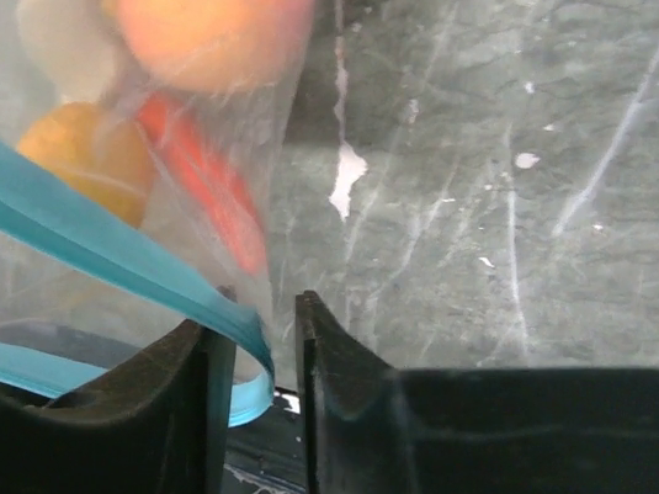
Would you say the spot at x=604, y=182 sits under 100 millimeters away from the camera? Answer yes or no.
no

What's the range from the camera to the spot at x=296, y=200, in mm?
around 282 millimeters

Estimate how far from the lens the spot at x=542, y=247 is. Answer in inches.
around 9.0 inches

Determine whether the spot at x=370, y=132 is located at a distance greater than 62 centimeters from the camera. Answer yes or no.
no

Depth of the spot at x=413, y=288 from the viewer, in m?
around 0.262 meters

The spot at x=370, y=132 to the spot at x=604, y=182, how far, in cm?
around 10.0 centimeters

